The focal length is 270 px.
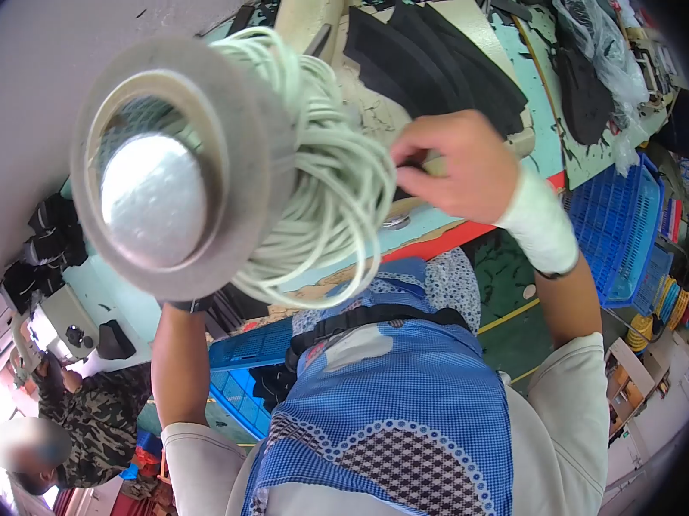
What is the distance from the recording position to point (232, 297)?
460 millimetres

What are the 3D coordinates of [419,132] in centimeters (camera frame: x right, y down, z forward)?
(5.2, -8.3, 15.9)

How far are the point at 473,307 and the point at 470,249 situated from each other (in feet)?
3.49

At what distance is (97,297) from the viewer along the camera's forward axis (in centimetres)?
48.8

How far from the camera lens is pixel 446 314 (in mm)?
344

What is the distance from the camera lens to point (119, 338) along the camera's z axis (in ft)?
1.69

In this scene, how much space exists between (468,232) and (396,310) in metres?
0.24

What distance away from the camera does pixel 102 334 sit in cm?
49.0

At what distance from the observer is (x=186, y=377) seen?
21.9 cm

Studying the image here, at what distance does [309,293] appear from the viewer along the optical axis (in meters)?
0.47

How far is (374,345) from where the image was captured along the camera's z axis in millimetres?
289

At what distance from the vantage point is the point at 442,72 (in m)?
0.18

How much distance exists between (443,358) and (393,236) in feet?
0.76

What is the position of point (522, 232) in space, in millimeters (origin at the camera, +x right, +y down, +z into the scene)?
(132, -17, 163)

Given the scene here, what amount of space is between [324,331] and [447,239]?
0.882 feet

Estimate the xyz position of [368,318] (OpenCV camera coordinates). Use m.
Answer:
(0.031, 0.075, 0.323)

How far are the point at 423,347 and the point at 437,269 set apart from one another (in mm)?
157
